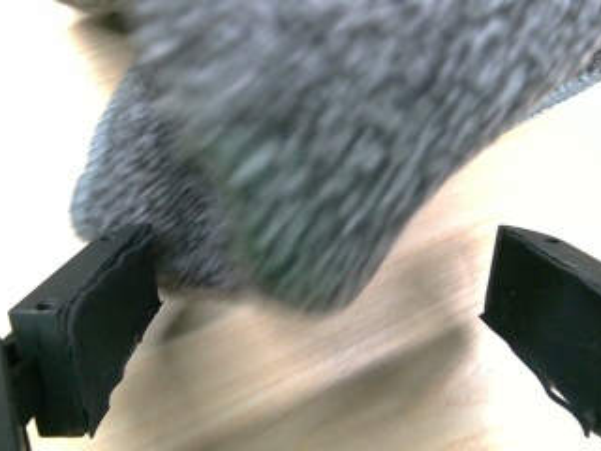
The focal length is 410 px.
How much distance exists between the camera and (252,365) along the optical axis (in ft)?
0.335

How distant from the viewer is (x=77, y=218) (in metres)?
0.092

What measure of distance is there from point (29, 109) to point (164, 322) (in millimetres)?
86

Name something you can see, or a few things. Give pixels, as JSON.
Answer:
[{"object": "grey knitted cloth", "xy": [339, 141]}]

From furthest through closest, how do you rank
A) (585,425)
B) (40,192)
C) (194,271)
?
(40,192), (194,271), (585,425)

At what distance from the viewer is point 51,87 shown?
13.1 centimetres

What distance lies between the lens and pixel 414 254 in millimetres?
114

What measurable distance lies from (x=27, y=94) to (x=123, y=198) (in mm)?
71

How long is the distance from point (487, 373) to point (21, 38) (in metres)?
0.180

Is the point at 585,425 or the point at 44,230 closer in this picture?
the point at 585,425

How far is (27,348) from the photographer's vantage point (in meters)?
0.062

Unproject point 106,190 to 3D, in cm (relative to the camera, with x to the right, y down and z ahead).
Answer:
(-4.5, -0.8, 9.2)

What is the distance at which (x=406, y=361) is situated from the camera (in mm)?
104

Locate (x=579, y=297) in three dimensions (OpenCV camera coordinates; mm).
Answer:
(48, 13, 72)

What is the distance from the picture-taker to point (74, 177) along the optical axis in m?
0.119

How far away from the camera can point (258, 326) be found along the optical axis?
9.5 centimetres

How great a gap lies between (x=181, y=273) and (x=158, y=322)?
0.050 ft

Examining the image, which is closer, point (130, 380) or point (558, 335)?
point (558, 335)
